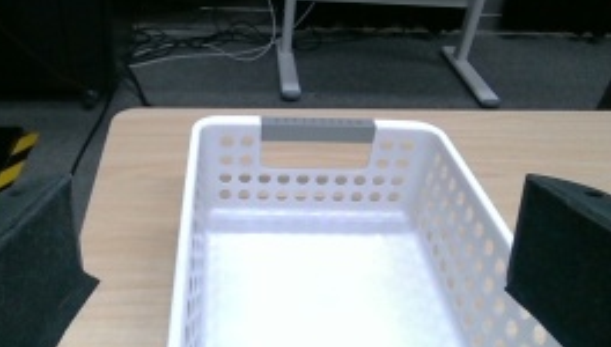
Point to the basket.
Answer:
[318, 290]

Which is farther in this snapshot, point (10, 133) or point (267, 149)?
point (10, 133)

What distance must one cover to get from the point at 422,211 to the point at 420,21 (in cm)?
226.7

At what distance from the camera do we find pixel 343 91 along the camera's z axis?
1.937 m

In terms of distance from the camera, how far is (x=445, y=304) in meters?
0.324

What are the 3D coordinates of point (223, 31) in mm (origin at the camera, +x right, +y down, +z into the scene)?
(-380, -652, 2273)

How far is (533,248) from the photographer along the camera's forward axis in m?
0.097

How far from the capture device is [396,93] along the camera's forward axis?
6.446ft

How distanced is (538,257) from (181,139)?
15.35 inches

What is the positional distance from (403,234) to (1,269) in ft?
1.086

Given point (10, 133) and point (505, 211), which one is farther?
point (10, 133)

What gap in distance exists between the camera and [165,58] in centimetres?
205.2

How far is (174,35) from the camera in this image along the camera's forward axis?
7.257 feet

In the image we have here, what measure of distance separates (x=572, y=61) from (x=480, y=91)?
2.360 feet

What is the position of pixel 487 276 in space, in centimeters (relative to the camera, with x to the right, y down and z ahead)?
(9.8, 5.6, 28.6)

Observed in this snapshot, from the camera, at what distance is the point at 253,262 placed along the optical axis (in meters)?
0.335

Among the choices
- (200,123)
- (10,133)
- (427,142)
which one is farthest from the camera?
(10,133)

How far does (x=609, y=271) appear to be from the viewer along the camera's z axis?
79 mm
